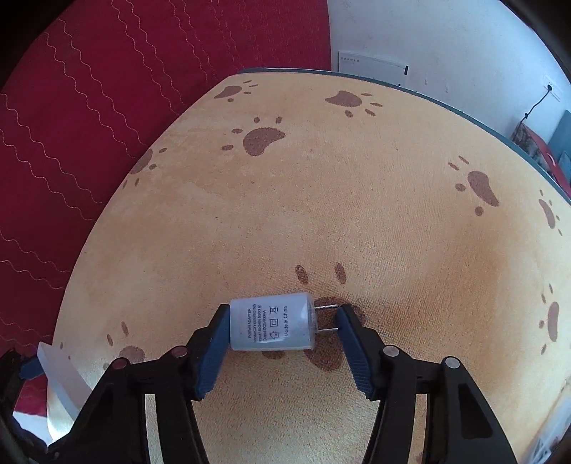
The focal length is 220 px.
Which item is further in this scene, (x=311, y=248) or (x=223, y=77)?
(x=223, y=77)

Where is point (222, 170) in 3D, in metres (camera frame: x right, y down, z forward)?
(-0.058, -0.072, 0.181)

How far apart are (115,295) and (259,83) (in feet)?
1.04

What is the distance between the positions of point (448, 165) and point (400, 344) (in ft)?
0.54

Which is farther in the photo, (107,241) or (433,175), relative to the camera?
(107,241)

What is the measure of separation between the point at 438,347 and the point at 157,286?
203 millimetres

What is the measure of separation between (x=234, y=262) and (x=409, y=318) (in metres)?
0.12

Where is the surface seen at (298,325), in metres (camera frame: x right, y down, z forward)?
(0.006, 0.037, 0.105)

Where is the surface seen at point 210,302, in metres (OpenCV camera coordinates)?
(-0.051, 0.034, 0.138)

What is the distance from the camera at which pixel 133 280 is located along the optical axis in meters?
0.15

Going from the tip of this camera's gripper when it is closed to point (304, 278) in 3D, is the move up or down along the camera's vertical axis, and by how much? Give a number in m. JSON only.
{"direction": "up", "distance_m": 0.020}

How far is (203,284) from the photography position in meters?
0.14

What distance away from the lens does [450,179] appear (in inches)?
5.80

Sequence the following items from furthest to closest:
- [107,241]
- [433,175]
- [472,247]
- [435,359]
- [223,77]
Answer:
1. [223,77]
2. [107,241]
3. [433,175]
4. [472,247]
5. [435,359]

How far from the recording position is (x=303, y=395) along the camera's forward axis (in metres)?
0.11

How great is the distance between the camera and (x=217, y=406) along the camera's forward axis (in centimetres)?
11.1

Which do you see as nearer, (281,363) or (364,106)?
(281,363)

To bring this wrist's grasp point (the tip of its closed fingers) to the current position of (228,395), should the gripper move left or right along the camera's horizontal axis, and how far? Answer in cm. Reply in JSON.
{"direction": "left", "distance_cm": 3.8}

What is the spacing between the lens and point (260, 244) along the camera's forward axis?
14.8cm

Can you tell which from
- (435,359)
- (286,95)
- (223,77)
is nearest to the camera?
(435,359)

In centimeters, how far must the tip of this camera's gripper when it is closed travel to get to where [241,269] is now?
4.2

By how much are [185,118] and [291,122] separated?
15.9 centimetres

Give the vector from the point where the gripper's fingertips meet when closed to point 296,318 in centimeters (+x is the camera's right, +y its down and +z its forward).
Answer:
(0.4, -0.3, -2.2)

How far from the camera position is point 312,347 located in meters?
0.11

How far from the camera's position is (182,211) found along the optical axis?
0.17 metres

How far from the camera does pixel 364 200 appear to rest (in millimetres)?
150

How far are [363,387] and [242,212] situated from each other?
13.7 centimetres
